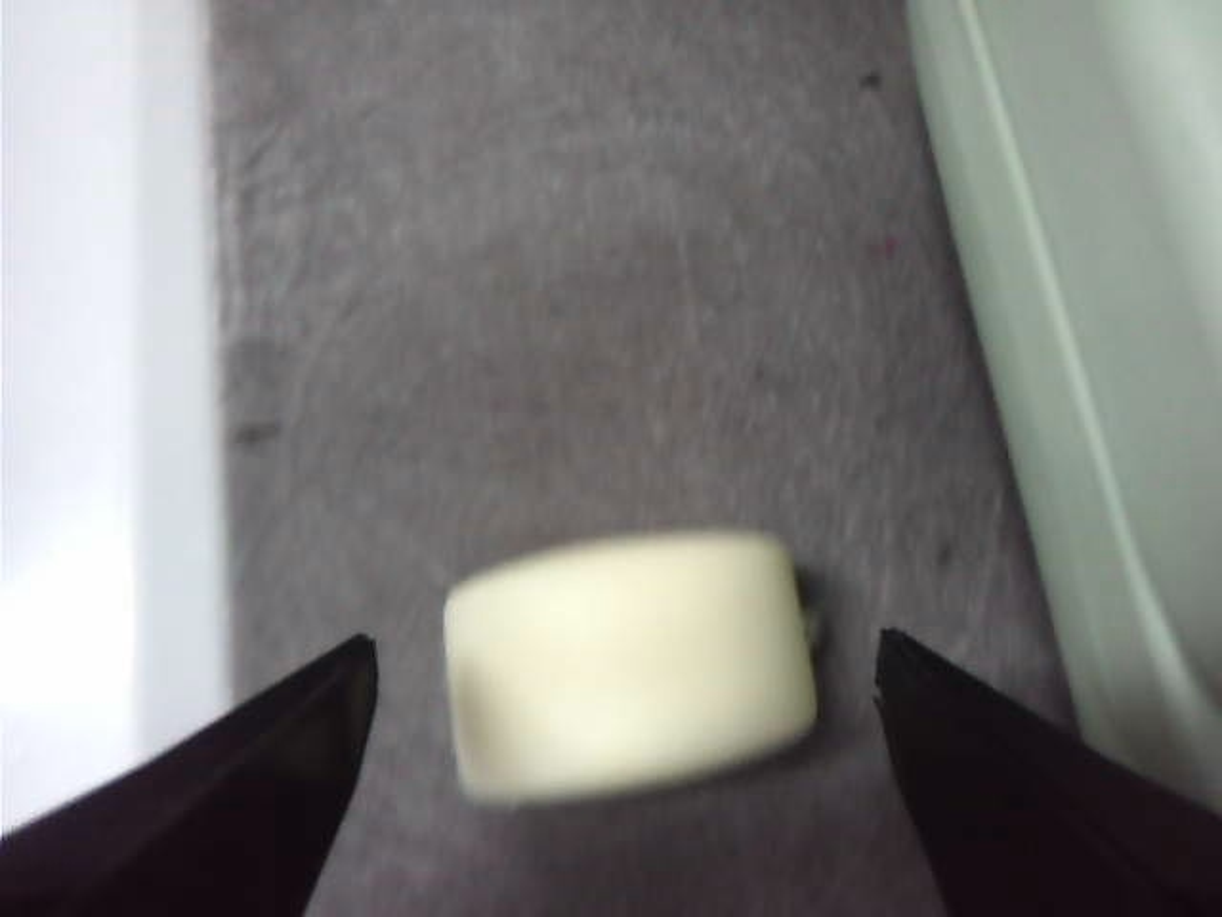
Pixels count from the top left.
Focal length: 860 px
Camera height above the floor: 0.174 metres
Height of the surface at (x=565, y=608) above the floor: 0.036 metres
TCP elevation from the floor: 0.048 metres
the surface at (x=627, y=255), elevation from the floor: 0.000 metres
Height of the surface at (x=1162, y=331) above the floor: 0.074 metres
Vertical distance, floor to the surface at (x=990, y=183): 0.049 metres
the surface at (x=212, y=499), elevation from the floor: 0.000 metres
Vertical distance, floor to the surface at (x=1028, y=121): 0.063 metres
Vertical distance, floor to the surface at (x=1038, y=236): 0.057 metres
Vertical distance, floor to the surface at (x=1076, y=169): 0.069 metres
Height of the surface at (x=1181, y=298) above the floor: 0.078 metres
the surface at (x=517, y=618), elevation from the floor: 0.033 metres
